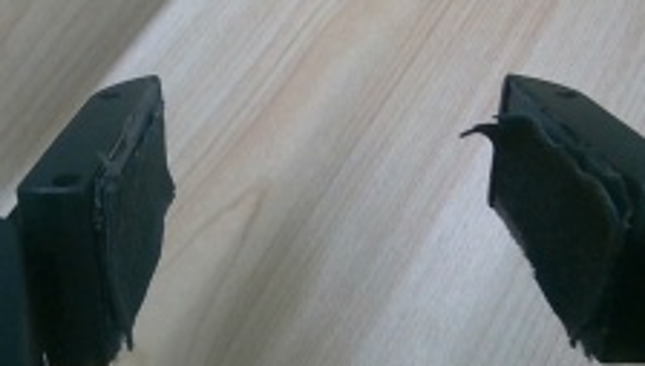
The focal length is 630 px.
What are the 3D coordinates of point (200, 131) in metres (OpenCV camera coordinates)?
(-0.032, -0.014, 0.161)

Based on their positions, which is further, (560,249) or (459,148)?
(459,148)

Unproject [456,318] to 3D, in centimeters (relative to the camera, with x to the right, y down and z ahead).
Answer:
(3.3, 3.4, 16.3)

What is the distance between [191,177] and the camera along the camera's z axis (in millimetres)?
158

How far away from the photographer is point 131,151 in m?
0.085

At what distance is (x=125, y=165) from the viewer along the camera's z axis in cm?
8.1

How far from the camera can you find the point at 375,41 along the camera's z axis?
0.176 metres

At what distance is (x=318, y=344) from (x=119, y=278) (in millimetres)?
84

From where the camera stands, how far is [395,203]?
0.166 meters

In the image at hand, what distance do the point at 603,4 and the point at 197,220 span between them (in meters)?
0.139

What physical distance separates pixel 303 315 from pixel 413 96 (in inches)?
2.61

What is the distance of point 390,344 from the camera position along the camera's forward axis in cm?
15.8

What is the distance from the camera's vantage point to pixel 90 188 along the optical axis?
7.4cm

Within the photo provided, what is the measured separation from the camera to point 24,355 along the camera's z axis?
5.7cm

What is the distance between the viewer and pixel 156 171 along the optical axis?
0.317ft

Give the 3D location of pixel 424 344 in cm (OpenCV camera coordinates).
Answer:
(2.5, 3.9, 16.0)

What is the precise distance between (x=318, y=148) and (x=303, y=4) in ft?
0.139

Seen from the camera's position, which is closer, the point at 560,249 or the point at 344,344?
the point at 560,249

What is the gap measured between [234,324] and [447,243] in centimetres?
5.8

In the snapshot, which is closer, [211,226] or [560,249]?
[560,249]
